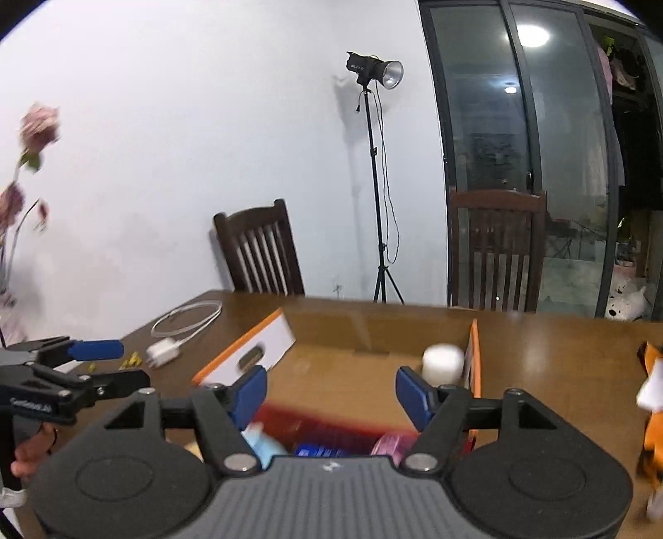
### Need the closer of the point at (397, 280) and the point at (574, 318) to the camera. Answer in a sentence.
The point at (574, 318) sits closer.

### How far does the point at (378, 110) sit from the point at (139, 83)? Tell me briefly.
roughly 140.6 centimetres

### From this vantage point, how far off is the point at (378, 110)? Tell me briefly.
Looks like 158.8 centimetres.

